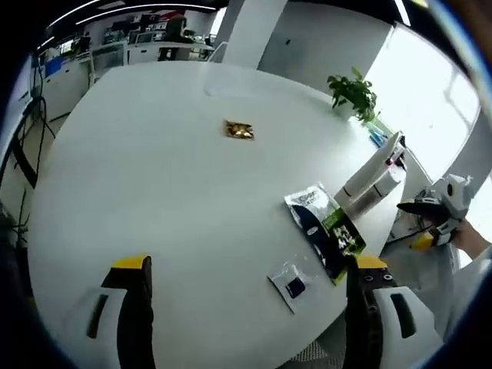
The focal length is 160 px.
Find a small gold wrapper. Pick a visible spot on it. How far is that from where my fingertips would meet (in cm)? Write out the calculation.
Where the fingertips would meet: at (245, 247), depth: about 12.4 cm
Small gold wrapper: at (238, 131), depth: about 33.1 cm
Forward = object depth - fingertip depth = 33.1 - 12.4 = 20.7 cm
Right of the fingertips: about -1.9 cm
Down from the fingertips: about -16.3 cm
Straight-line distance = sqrt(forward^2 + right^2 + down^2) = sqrt(20.7^2 + (-1.9)^2 + (-16.3)^2) = 26.4 cm
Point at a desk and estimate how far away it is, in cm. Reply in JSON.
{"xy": [139, 177], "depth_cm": 19.2}
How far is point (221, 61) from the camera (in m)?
2.104
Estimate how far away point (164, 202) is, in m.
0.184
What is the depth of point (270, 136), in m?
0.360
